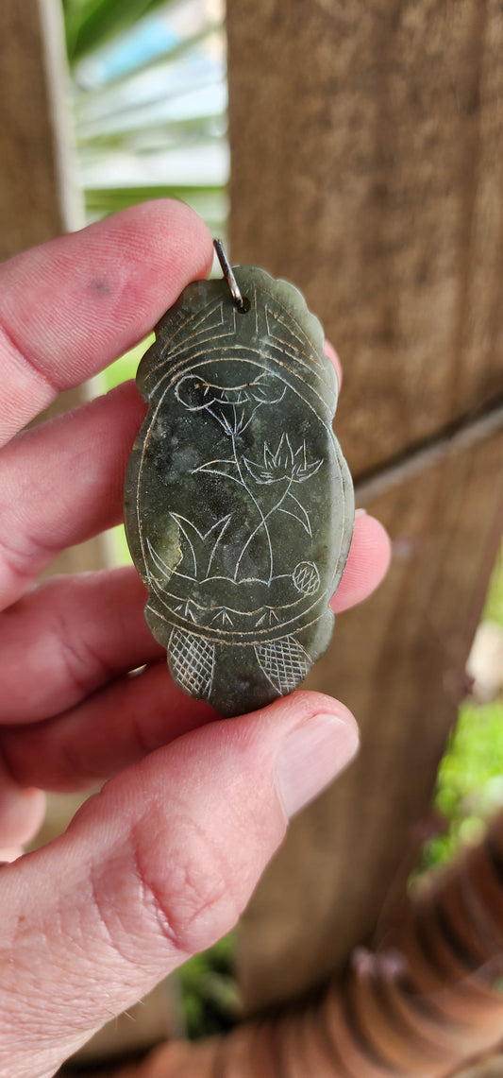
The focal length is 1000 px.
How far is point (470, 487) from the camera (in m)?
0.178
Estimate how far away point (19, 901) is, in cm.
11.8
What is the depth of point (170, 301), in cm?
13.3
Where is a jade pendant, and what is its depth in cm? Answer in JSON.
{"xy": [238, 489], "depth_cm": 13.0}
